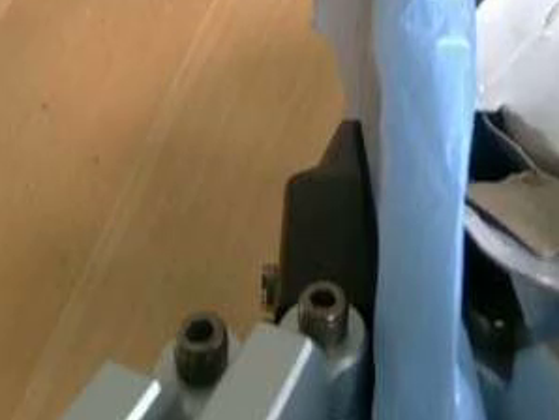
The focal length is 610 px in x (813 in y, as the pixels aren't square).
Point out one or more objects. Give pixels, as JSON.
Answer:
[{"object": "light-blue liner bag", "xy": [411, 175]}]

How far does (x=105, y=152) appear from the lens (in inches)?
17.74

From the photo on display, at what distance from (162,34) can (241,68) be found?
0.214ft

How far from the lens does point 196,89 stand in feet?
1.547

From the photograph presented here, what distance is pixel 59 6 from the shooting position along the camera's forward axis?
481mm

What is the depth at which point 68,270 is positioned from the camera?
0.424m

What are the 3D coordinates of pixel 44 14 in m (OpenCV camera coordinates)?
(-0.183, -0.115, 0.479)

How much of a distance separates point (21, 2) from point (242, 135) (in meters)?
0.192

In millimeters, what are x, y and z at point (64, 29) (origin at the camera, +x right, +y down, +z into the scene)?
(-166, -106, 476)

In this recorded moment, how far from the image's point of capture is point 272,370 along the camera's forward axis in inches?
3.15

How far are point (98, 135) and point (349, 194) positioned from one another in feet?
1.234

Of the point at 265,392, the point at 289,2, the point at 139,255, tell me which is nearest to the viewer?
the point at 265,392

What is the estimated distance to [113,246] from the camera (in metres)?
0.431

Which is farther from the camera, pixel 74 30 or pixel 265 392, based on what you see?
pixel 74 30

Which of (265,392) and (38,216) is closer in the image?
(265,392)

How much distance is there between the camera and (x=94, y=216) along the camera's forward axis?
0.436 m

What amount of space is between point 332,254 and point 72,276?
1.166 feet

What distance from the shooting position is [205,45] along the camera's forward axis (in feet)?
1.582
